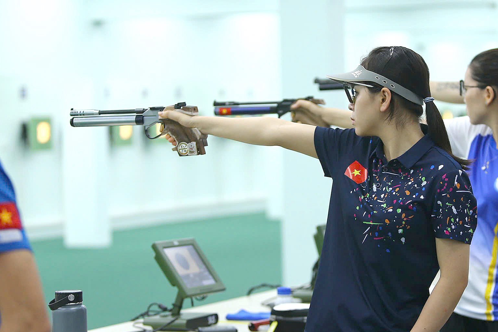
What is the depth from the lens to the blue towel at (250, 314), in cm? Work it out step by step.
Edge pixels: (226, 314), (270, 315)
Actual span across the view: about 17.0 cm
Span in pixels = sqrt((270 - 226)^2 + (315 - 314)^2) = 44 px
Focal length: about 1430 px
Depth = focal length * actual span / span in pixels = 1430 * 17.0 / 44 = 552.5 cm
